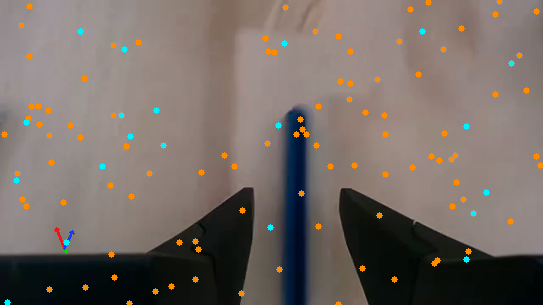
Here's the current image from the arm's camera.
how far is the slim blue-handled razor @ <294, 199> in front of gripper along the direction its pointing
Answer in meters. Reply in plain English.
Along the tool axis, the slim blue-handled razor @ <294, 199> sits beyond the tool tip by 0.014 meters.
